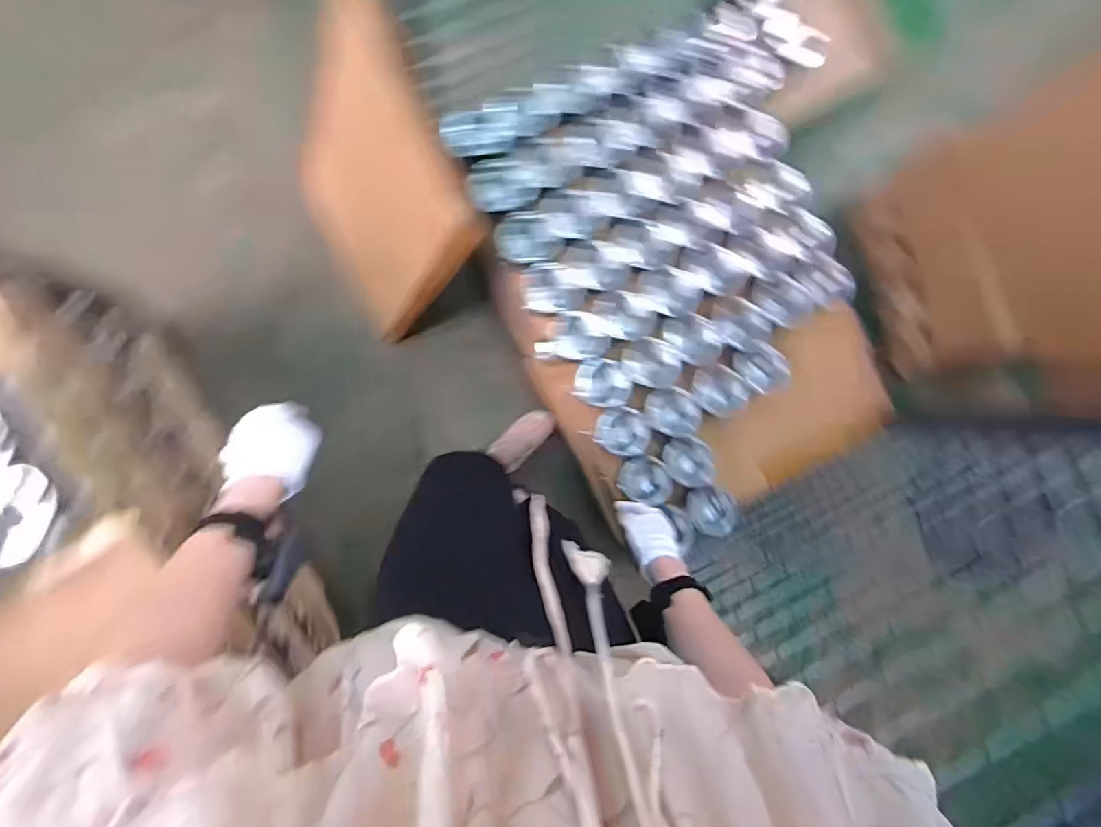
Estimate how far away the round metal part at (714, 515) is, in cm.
110.4
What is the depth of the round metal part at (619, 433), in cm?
110.6
